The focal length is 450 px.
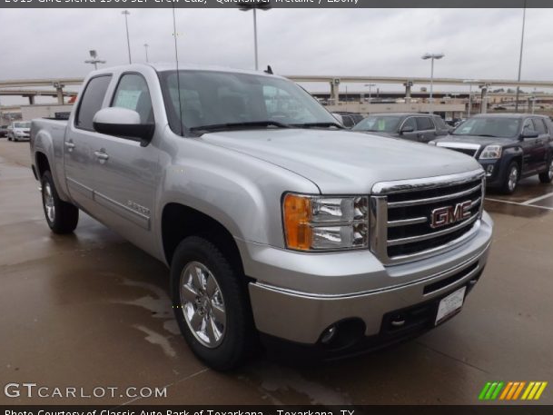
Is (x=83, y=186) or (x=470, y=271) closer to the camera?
(x=470, y=271)

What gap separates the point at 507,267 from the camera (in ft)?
15.5

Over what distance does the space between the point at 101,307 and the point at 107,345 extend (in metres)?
0.68

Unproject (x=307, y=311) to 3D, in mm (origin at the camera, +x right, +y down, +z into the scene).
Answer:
(145, 486, 2115)

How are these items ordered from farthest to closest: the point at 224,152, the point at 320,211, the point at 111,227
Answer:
the point at 111,227
the point at 224,152
the point at 320,211

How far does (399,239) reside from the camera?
231cm

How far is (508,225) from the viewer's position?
655 centimetres

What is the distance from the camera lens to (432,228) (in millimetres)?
2464

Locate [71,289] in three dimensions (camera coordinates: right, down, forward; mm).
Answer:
(-1845, 735, 4078)

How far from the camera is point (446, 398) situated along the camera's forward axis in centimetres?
258

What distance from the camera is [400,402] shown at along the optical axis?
253cm

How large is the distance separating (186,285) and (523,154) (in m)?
8.79

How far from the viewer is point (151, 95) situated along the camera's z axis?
131 inches

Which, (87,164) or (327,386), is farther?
(87,164)

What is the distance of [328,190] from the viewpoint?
7.08 feet

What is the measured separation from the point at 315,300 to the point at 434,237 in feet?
2.79

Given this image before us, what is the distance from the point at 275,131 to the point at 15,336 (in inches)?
93.1

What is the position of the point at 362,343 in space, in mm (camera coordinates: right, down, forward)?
(435, 687, 2271)

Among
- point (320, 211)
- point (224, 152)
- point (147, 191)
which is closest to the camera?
point (320, 211)

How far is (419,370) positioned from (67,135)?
13.2 ft

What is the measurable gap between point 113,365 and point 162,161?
53.0 inches

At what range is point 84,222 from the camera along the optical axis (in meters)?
6.57
